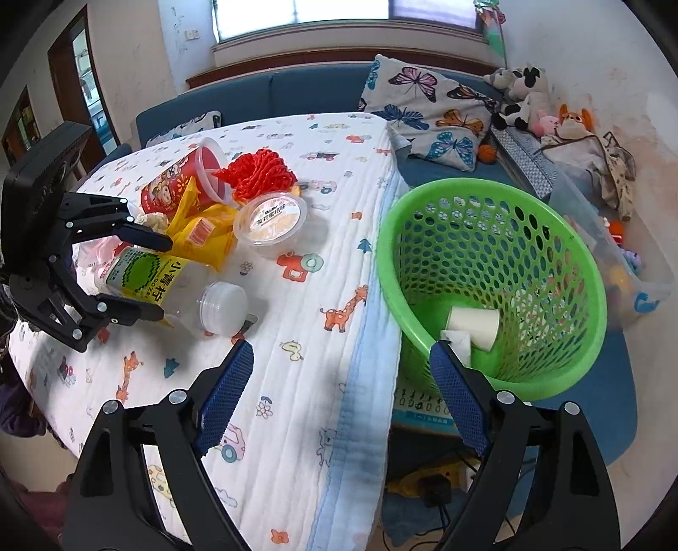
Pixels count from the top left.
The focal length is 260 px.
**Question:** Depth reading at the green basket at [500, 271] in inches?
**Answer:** Close to 14.3in.

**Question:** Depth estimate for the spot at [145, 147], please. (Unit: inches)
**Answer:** Around 49.0in.

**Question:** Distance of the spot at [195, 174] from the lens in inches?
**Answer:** Roughly 9.5in from the viewpoint.

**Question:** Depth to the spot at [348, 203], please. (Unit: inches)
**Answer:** Depth: 11.2in.

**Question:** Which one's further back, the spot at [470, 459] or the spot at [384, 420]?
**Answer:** the spot at [470, 459]

